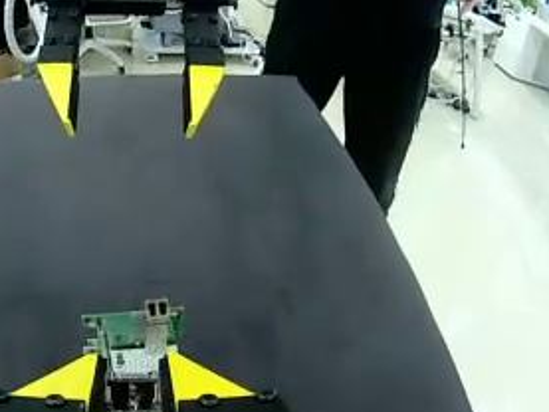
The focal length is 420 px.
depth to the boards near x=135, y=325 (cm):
24.7
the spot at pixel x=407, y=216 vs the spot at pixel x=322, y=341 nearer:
spot at pixel x=322, y=341
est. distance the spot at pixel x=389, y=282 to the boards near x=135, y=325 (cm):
34.1
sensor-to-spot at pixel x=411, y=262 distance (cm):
166.9
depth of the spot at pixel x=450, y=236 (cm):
184.2
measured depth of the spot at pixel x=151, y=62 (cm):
245.7
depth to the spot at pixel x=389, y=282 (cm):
49.8
